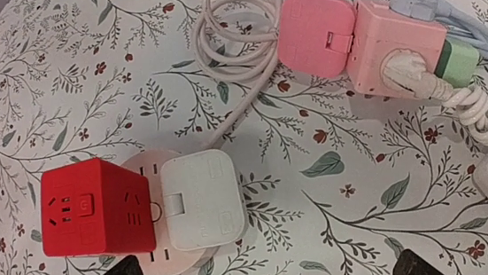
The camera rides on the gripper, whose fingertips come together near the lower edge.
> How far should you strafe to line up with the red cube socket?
left: 0.100 metres
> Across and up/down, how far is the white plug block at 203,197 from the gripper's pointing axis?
left: 0.041 metres, then down: 0.041 metres
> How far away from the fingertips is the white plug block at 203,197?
0.107 metres
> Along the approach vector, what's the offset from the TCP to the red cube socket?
0.058 metres
